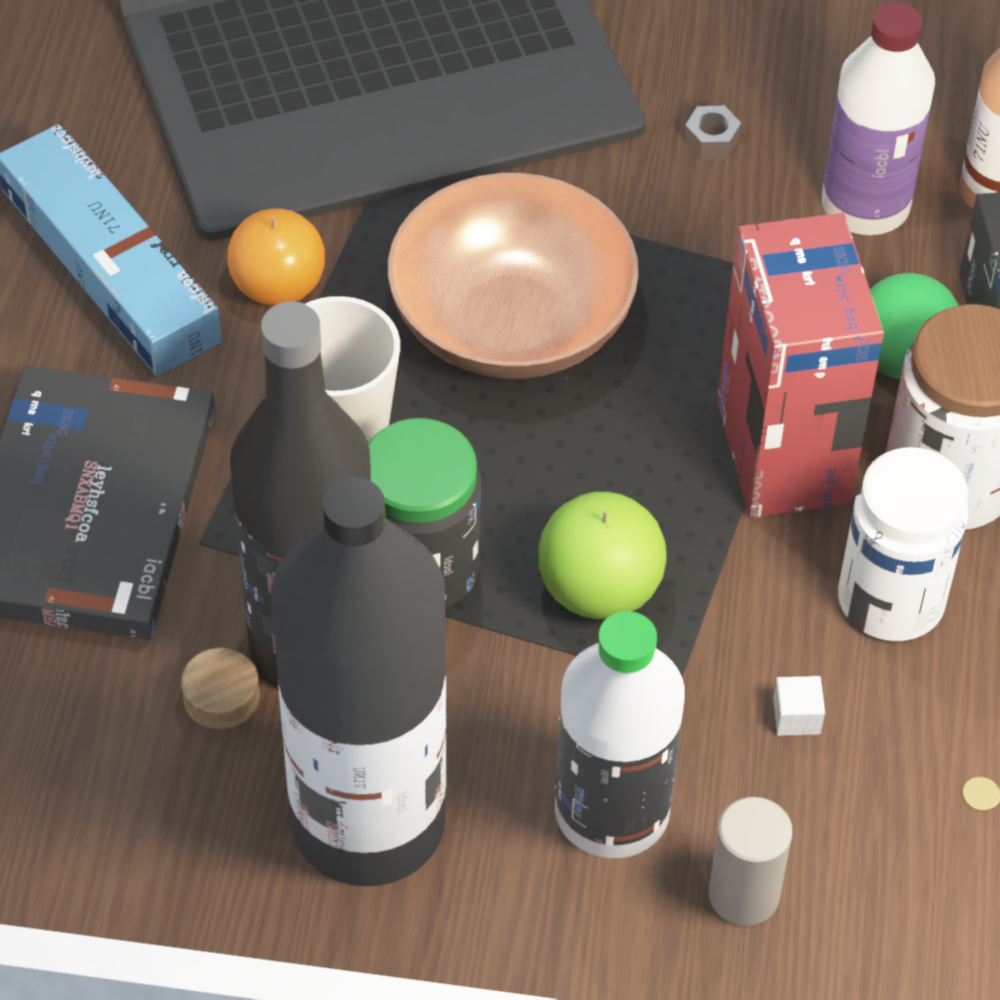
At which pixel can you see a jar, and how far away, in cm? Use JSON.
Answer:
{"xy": [432, 494], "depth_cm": 167.7}

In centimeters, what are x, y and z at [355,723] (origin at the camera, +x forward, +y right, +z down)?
(151.1, -7.4, 11.4)

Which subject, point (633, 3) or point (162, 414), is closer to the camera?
point (162, 414)

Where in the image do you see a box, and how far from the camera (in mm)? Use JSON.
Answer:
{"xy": [109, 250], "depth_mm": 1874}

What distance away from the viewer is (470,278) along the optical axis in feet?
6.245

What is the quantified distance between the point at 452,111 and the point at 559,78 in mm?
79

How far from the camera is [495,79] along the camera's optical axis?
1.997 meters

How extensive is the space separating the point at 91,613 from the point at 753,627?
0.392 meters

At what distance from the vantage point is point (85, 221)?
1.888 metres

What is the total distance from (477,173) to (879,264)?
0.892 feet

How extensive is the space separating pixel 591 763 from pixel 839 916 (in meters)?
0.177

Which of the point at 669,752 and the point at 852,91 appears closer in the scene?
the point at 669,752

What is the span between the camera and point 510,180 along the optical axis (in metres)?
1.897

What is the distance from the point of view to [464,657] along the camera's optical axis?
174.4 centimetres

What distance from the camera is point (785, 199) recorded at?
195.4cm

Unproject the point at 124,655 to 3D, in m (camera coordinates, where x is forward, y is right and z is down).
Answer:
(1.741, -0.221, 0.092)

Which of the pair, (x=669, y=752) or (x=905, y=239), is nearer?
(x=669, y=752)

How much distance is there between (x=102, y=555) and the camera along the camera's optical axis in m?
1.758

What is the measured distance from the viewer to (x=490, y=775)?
1.698 metres
